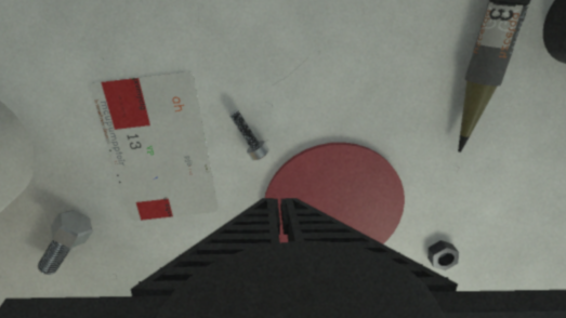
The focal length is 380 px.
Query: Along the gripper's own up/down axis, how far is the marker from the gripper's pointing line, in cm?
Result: 4 cm up relative to the gripper axis.
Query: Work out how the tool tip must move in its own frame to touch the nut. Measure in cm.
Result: Estimate: 12 cm right, 10 cm down and 7 cm forward.
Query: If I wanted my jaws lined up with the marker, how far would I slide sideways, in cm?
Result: For the marker: 11 cm right.
